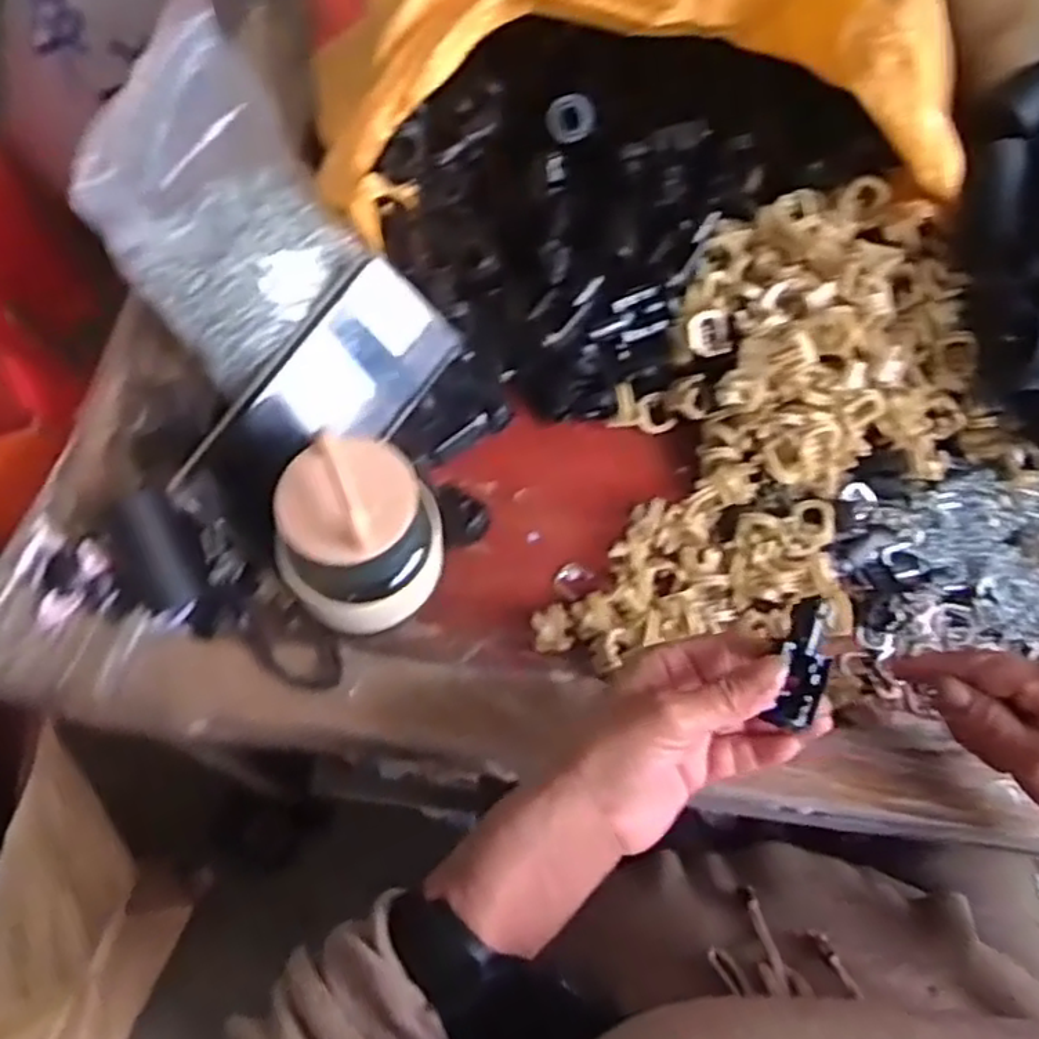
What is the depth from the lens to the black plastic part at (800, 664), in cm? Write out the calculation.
Edges: (818, 596), (785, 731)
True size across the view: about 5.7 cm
Size in pixels = sqrt((818 - 785)^2 + (731 - 596)^2) = 139 px
Focal length: about 850 px
Depth = focal length * true size / size in pixels = 850 * 5.7 / 139 = 34.9 cm
